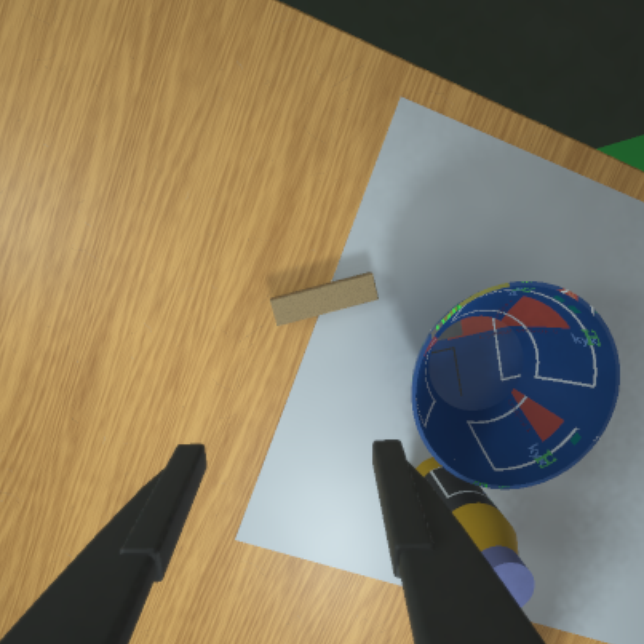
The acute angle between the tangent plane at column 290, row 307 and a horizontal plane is 0 degrees.
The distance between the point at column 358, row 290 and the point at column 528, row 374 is 5.4 inches.
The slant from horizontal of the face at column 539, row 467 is 72 degrees.
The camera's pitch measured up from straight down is 11 degrees.
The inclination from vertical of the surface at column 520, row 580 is 90 degrees.
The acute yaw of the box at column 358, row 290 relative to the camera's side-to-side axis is 14 degrees.
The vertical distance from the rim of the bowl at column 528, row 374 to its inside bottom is 2.2 inches.
